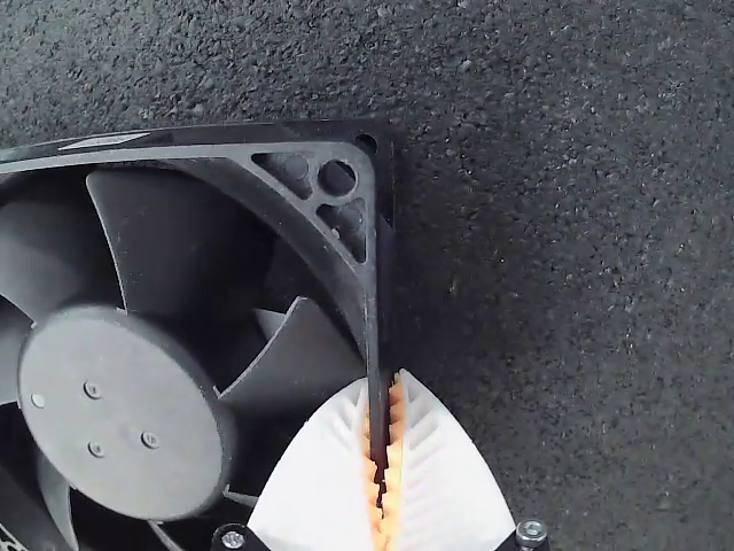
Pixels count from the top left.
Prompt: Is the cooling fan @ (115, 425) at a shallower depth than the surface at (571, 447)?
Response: Yes.

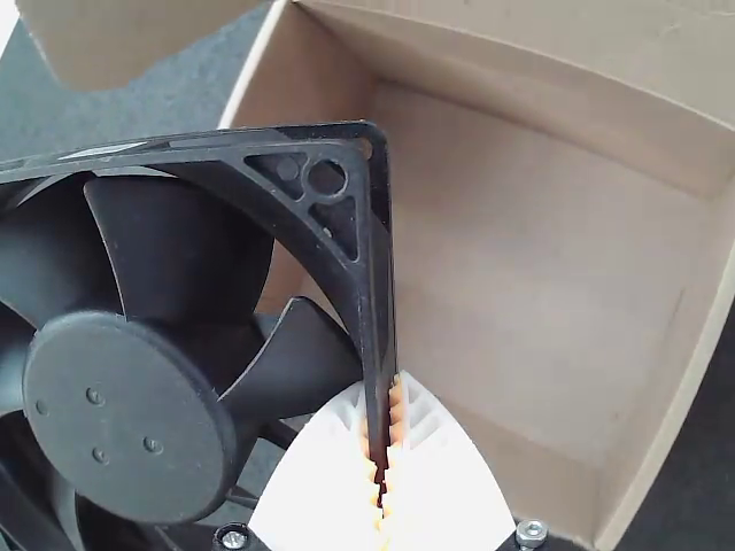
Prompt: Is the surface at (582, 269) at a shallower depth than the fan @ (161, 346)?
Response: No.

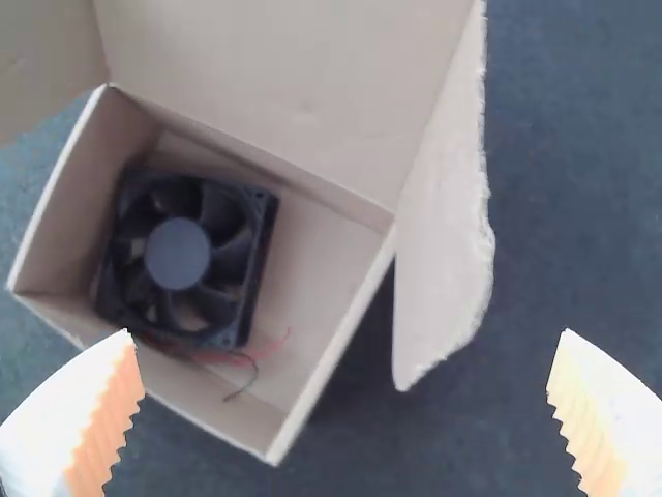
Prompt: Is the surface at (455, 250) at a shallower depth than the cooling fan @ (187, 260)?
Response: Yes.

